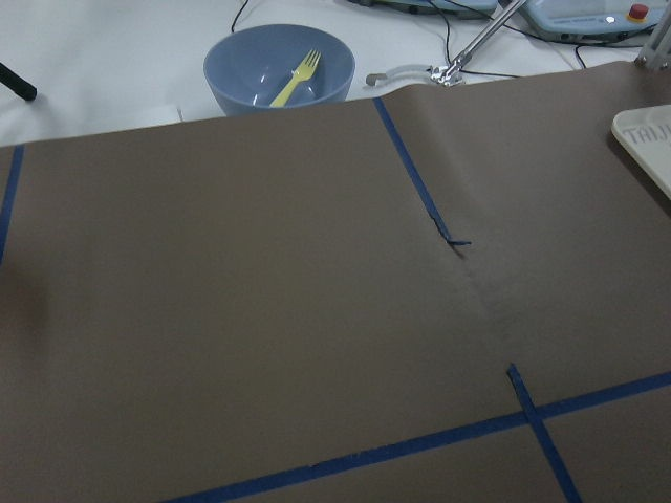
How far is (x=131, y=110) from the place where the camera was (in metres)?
0.716

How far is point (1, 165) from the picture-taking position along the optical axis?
1.631 ft

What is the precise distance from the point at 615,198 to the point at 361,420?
348 millimetres

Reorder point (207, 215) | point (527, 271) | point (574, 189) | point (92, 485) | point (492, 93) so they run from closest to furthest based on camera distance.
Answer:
1. point (92, 485)
2. point (527, 271)
3. point (207, 215)
4. point (574, 189)
5. point (492, 93)

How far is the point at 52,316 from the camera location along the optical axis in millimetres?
396

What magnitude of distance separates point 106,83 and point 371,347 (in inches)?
24.83

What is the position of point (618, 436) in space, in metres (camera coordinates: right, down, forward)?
(0.203, 0.132, 0.350)

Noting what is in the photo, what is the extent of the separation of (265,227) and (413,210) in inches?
5.65

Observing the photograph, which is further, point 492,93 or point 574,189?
point 492,93

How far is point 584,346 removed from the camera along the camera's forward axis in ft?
1.290

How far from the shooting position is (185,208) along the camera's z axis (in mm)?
469

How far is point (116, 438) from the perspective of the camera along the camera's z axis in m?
0.341

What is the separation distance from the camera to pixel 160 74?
0.771m

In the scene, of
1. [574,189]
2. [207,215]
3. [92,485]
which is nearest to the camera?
[92,485]

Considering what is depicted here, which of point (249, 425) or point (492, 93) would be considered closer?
point (249, 425)

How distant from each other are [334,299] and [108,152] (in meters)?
0.295

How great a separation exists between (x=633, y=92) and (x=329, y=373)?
20.56 inches

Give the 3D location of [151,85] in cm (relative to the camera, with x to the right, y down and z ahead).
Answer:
(-28.5, -26.2, 75.4)

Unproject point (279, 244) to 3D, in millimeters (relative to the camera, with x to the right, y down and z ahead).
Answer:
(-52, -9, 446)

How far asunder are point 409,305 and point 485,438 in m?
0.118

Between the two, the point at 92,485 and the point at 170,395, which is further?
the point at 170,395

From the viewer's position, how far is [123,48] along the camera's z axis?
812mm

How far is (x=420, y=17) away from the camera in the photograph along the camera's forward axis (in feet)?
2.919
